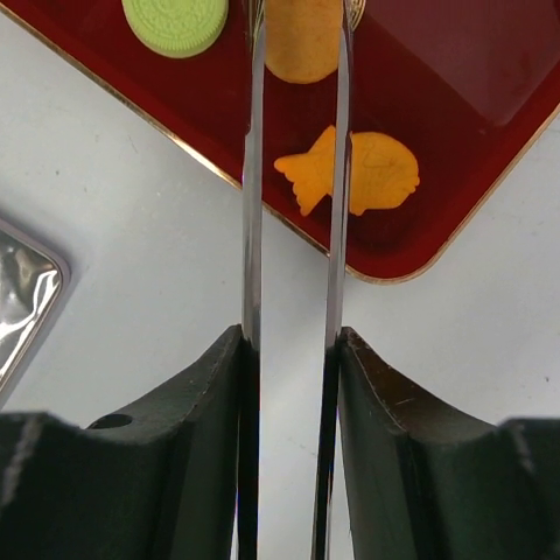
how far ahead of the gripper tips is the round green cookie along its axis
Roughly is fine. Say it as you would aloud. One hundred twenty millimetres
Lateral offset, tool tip to the round green cookie? Roughly is fine. Say it as you would aloud. Left: forty-eight millimetres
Given the gripper's current pointing direction, how far ahead of the fingertips is the dark red tray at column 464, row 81? Roughly is fine. Say it as you would aloud. One hundred twenty-three millimetres
In the left-right direction, how far is the dark red tray from the fingers? Roughly is fine. Say it as you would aloud. Right: eighty millimetres
